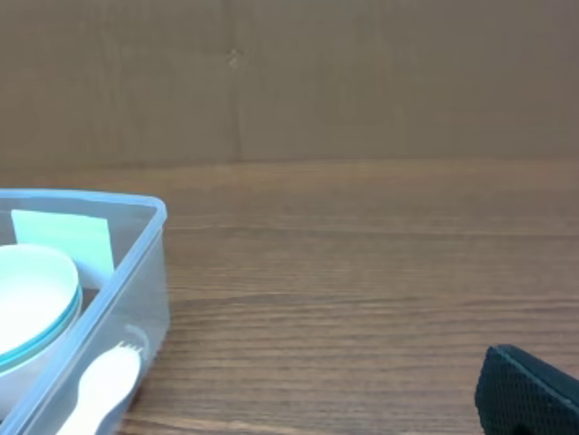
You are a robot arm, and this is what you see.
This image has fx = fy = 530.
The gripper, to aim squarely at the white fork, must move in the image down.
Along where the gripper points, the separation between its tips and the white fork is 0.173m.
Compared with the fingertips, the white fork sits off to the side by 0.071m left.
